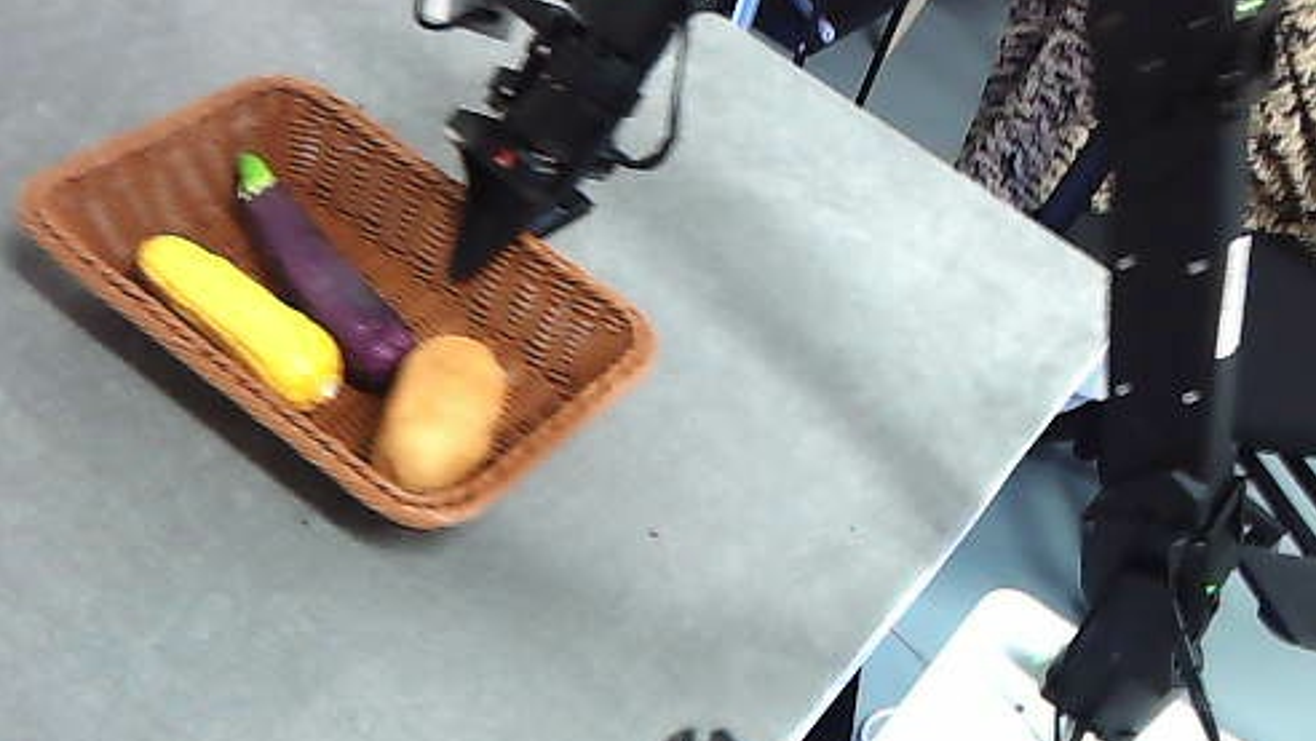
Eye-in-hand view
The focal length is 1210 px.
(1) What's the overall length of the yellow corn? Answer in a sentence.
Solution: The actual length of the yellow corn is close to 0.117 meters.
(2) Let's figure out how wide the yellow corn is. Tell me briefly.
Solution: The width of the yellow corn is 0.037 meters.
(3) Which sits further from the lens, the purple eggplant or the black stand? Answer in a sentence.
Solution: Of the black stand and the purple eggplant, the more remote from the camera is the purple eggplant.
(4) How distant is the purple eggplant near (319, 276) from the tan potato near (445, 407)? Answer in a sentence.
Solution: The vector from the tan potato to the purple eggplant has a length of 0.109 meters.
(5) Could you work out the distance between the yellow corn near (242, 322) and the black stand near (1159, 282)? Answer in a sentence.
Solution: As the crow flies, the yellow corn to the black stand is 0.426 meters.
